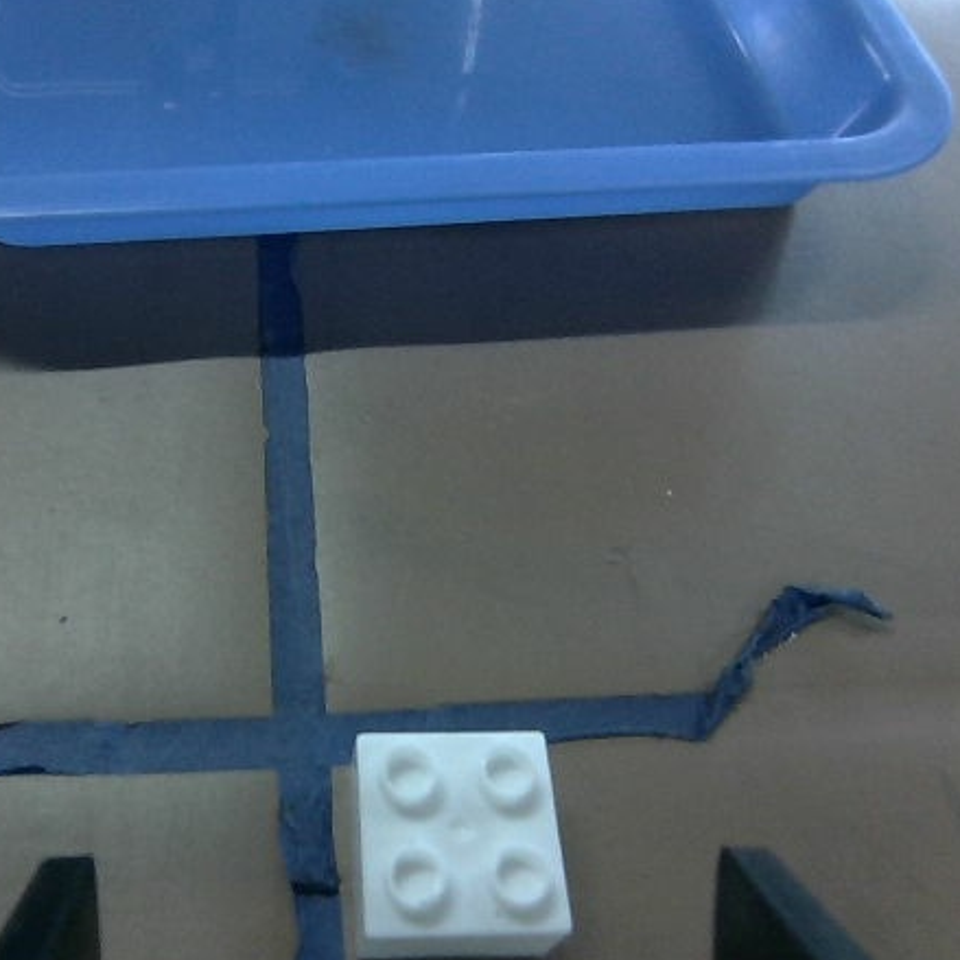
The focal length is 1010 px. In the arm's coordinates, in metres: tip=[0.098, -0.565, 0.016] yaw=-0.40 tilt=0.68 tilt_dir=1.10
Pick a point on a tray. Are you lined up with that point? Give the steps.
Tray: pixel (42, 116)
Spot straight below the gripper: (403, 884)
Gap right in the image: about -0.087 m
Gap up in the image: about 0.203 m
Image right, in the arm's axes = (cos(yaw), sin(yaw)) = (cos(-0.40), sin(-0.40)) = (0.921, -0.389)
Image up, in the arm's axes = (-sin(yaw), cos(yaw)) = (0.389, 0.921)
Move = gap right * image right + gap up * image up = -0.087 * (0.921, -0.389) + 0.203 * (0.389, 0.921) = (-0.001, 0.221) m
New position = tip + move = (0.098, -0.565) + (-0.001, 0.221) = (0.097, -0.344) m
Distance to move = sqrt((-0.001)^2 + 0.221^2) = 0.221 m
Lined up (within 0.02 m)? 0.221 >= 0.02, so no
